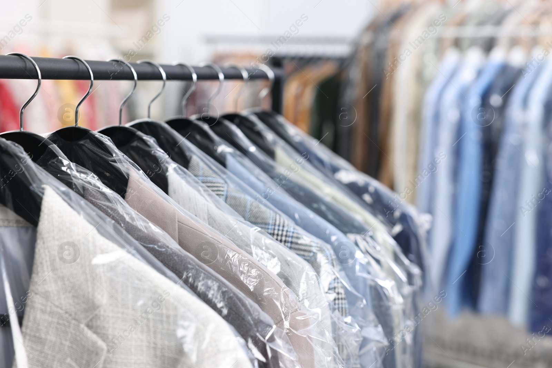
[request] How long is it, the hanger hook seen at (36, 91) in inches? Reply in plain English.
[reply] It's about 4.0 inches long.
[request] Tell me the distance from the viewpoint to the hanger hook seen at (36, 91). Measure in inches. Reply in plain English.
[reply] 37.0 inches, roughly.
